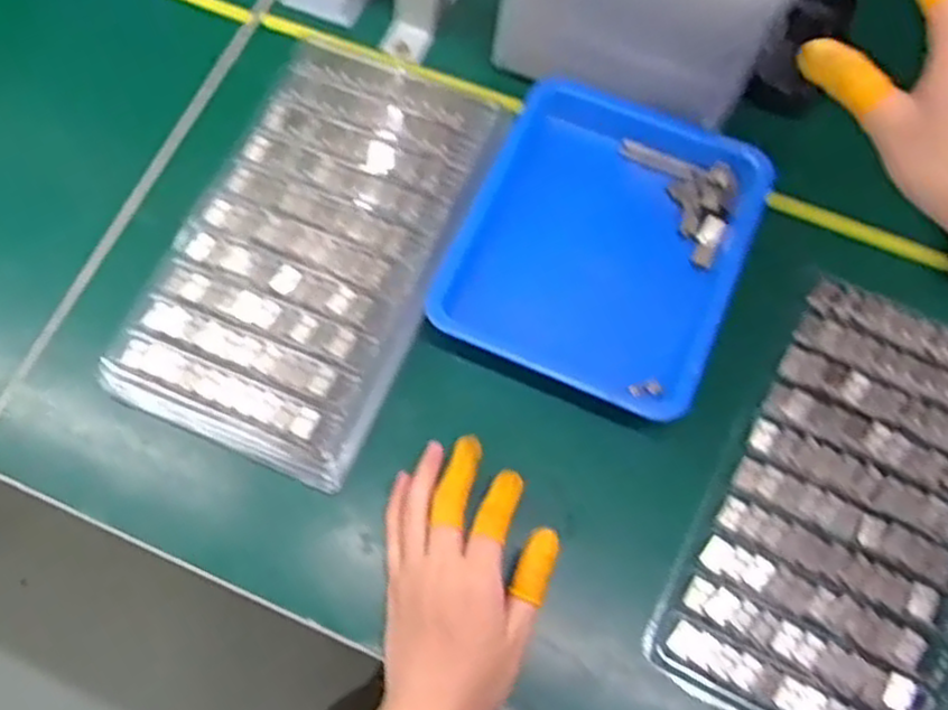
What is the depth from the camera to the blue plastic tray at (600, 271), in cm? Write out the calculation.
Edges: (651, 109), (545, 377)
True span parallel to the image plane ~ 19.3 cm
Apparent span = sqrt((651 - 545)**2 + (377 - 109)**2) = 288 px
Focal length ~ 820 px
Distance = focal length * true span / apparent span = 820 * 19.3 / 288 = 55.0 cm
